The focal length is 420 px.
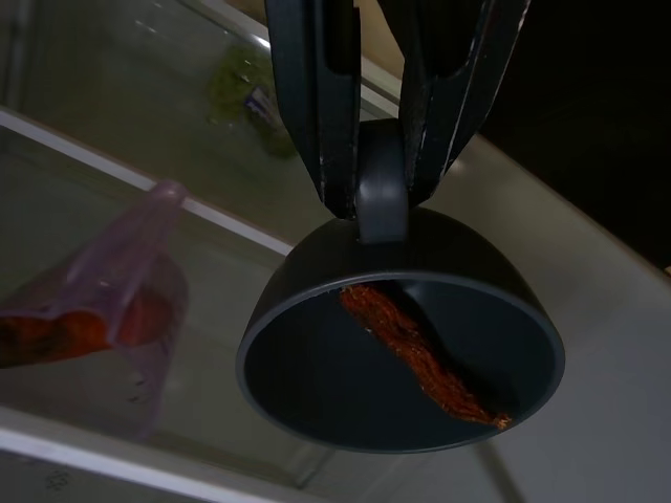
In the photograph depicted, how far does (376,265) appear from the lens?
3.47 inches

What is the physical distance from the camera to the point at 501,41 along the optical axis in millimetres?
63

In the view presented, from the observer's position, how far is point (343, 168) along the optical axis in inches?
3.24

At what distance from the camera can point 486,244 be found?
103 millimetres

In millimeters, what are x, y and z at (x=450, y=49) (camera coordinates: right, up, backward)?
(19, 33, -64)

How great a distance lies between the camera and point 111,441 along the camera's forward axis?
13.9cm

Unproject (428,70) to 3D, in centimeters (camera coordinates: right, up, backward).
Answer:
(1.5, 3.0, -6.6)

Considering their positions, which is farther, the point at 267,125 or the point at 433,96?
the point at 267,125

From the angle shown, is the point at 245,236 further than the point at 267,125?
No

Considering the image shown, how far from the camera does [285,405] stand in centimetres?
15.3

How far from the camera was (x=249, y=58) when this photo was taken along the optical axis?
542 mm

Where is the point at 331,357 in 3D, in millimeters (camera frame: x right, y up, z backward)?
(0, -42, -176)

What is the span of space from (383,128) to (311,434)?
118mm

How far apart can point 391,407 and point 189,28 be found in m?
0.54

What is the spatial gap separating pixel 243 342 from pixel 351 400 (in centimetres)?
8.0

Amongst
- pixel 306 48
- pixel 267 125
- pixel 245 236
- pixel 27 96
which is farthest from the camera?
pixel 267 125

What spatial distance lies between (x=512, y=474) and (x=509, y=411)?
4.84 inches

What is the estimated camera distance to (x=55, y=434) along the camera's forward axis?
0.425 feet

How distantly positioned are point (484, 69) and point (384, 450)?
14.2 cm

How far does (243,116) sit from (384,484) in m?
0.48

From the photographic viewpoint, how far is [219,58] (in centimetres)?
54.5

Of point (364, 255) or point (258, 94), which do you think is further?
point (258, 94)

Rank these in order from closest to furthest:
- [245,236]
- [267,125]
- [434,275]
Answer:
[434,275] < [245,236] < [267,125]
